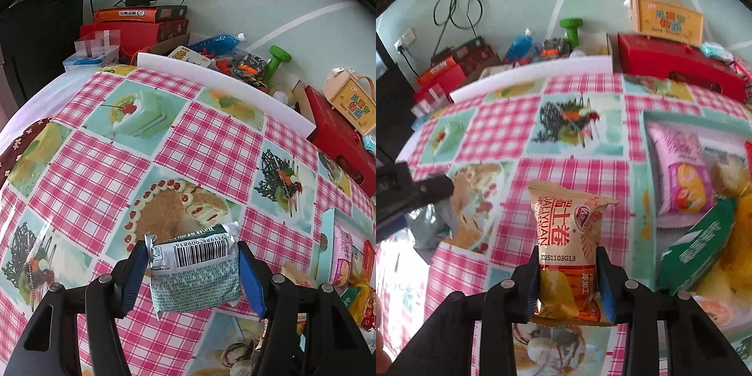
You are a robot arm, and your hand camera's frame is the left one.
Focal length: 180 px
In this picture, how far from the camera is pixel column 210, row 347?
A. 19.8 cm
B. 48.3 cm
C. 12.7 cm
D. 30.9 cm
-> C
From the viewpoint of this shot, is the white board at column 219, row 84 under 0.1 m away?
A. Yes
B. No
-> B
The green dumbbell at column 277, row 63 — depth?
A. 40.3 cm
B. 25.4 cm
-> A
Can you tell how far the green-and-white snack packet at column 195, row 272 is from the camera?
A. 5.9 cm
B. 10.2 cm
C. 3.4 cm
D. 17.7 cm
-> B
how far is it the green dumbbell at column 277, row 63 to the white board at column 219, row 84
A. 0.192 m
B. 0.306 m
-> B
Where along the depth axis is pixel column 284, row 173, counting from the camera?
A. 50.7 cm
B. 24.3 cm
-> B
